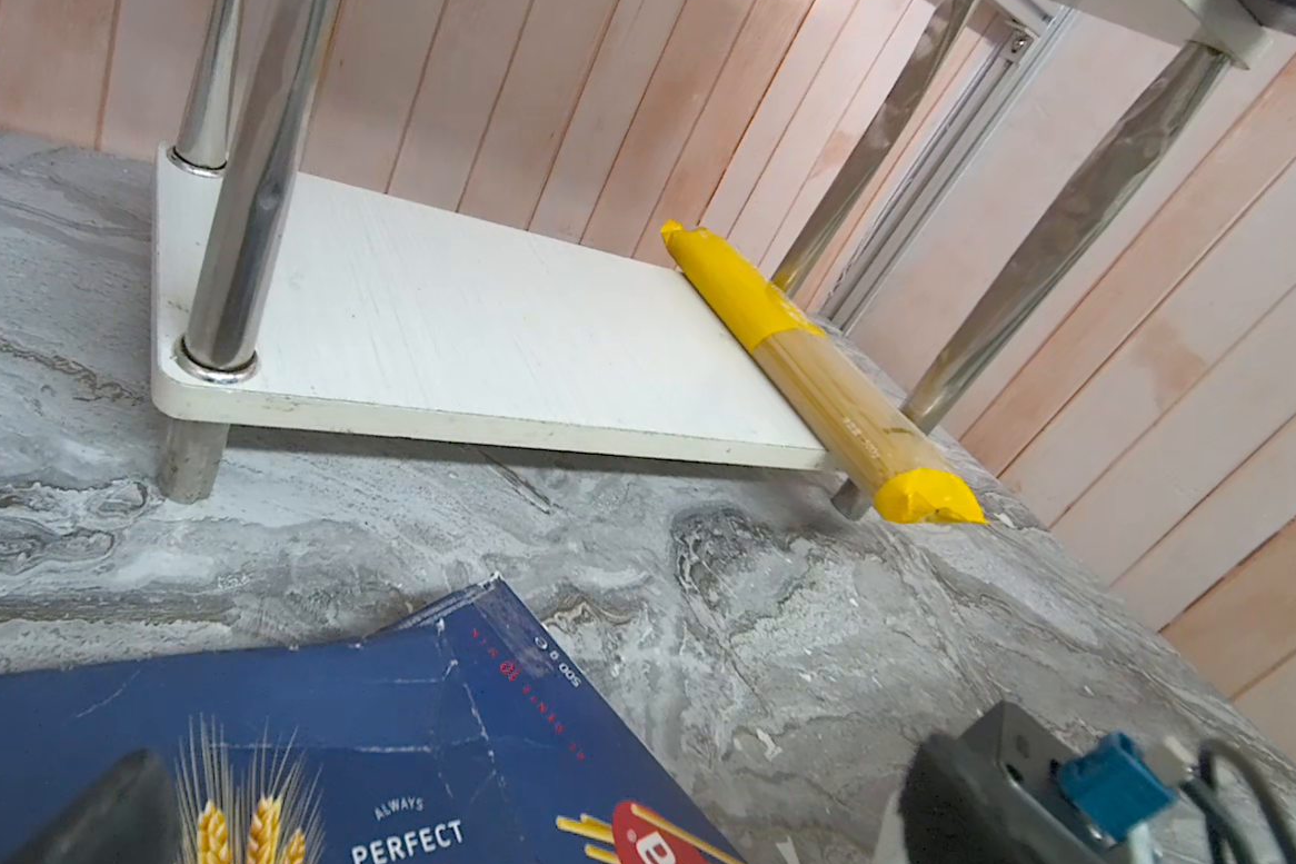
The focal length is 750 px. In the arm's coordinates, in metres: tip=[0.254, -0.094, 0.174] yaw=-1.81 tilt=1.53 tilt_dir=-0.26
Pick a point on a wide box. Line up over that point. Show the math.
Wide box: pixel (416, 776)
Where the gripper would land: below the picture
Error right in the picture ≈ 0.006 m
Error up in the picture ≈ 0.055 m
Picture right, in the arm's axes = (cos(yaw), sin(yaw)) = (cos(-1.81), sin(-1.81)) = (-0.237, -0.972)
Picture up, in the arm's axes = (-sin(yaw), cos(yaw)) = (0.972, -0.237)
Move = error right · picture right + error up · picture up = 0.006 · (-0.237, -0.972) + 0.055 · (0.972, -0.237) = (0.052, -0.019) m
Target = tip + move = (0.254, -0.094) + (0.052, -0.019) = (0.306, -0.113) m
Distance to move = √(0.052² + (-0.019)²) = 0.055 m
Lined up already (within 0.02 m)? 0.055 ≥ 0.02, so no
